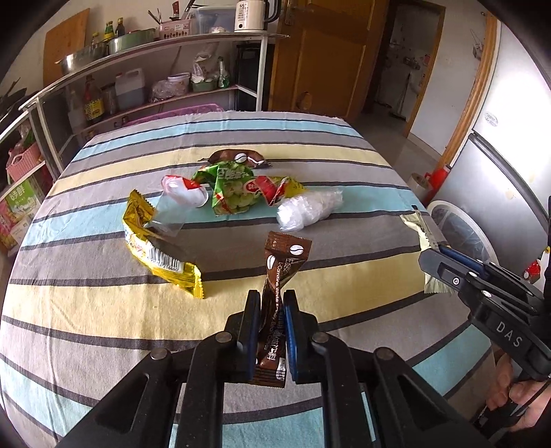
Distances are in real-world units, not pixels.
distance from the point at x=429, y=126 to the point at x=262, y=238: 263.3 cm
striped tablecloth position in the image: x=104, y=319
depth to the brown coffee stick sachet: 11.4 cm
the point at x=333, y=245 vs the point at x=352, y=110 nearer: the point at x=333, y=245
